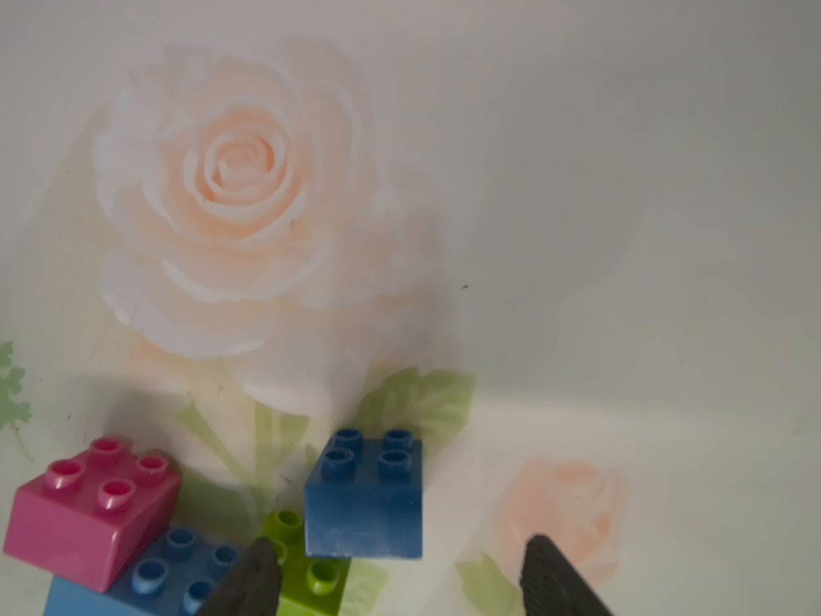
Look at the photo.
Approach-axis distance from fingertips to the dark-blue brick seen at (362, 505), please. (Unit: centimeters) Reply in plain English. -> To be level with the dark-blue brick seen at (362, 505), the gripper must still advance 1.8 cm.
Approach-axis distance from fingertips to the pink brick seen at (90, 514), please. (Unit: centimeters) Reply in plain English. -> To be level with the pink brick seen at (90, 514), the gripper must still advance 2.8 cm.
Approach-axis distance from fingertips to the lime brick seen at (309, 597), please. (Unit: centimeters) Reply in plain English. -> To be level with the lime brick seen at (309, 597), the gripper must still advance 1.7 cm.
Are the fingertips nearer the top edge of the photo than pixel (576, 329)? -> No.
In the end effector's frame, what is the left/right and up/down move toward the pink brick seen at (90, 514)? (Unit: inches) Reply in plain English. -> In the tool frame, pointing the fingers straight at the pink brick seen at (90, 514) calls for a shift of 3.8 in left and 0.9 in down.
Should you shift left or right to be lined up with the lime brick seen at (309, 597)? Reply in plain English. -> In this image, the lime brick seen at (309, 597) sits on the gripper's left.
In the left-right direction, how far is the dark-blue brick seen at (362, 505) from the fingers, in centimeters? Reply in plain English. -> The left/right gap between the gripper fingers and the dark-blue brick seen at (362, 505) measures 1.1 cm left.
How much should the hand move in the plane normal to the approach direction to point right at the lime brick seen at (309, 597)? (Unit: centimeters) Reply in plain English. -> The alignment correction needed for the lime brick seen at (309, 597) in gripper coordinates is 2.8 cm left and 4.3 cm down.
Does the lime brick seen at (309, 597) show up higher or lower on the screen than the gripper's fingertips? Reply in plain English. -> The lime brick seen at (309, 597) is lower in the image.
